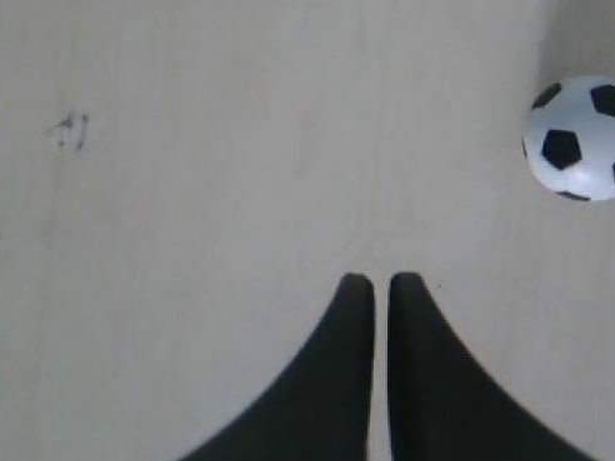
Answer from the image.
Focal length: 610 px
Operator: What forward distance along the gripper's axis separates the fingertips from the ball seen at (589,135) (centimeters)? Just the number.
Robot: 4.8
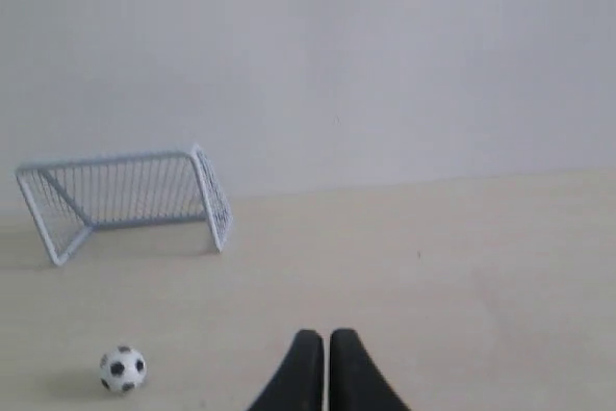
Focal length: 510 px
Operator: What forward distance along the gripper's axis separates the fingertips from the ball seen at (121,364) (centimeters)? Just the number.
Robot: 25.2
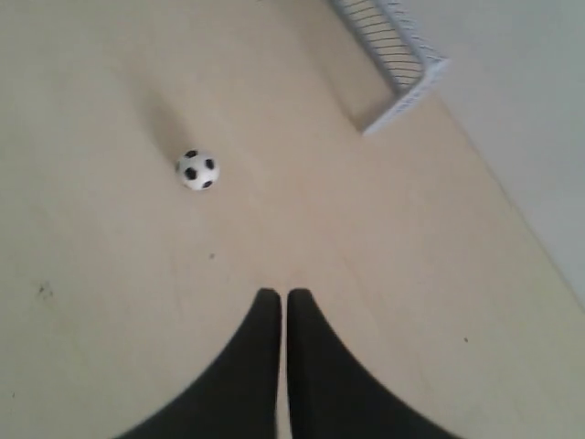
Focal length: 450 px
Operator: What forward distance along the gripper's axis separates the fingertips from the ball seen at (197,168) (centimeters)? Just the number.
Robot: 25.5
